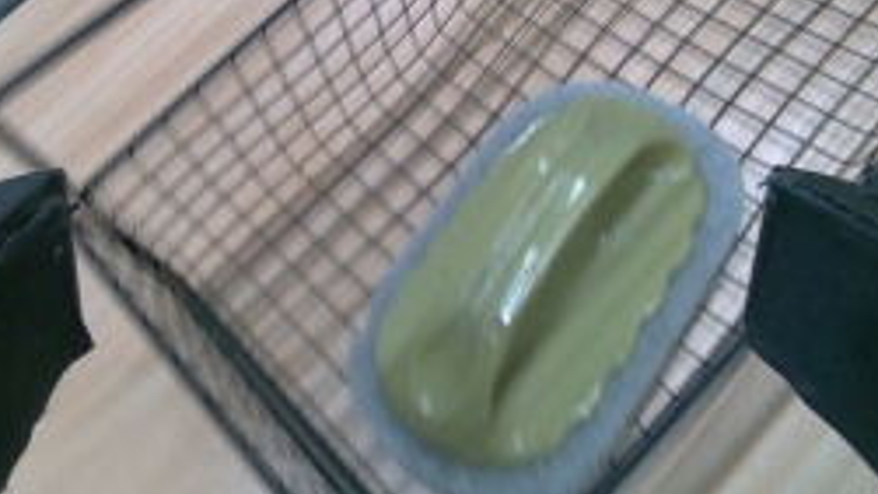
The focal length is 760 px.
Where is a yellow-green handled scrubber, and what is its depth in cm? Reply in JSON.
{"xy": [543, 289], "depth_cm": 20.0}
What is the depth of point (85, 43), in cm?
34.9
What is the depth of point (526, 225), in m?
0.206
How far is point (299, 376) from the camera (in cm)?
24.5
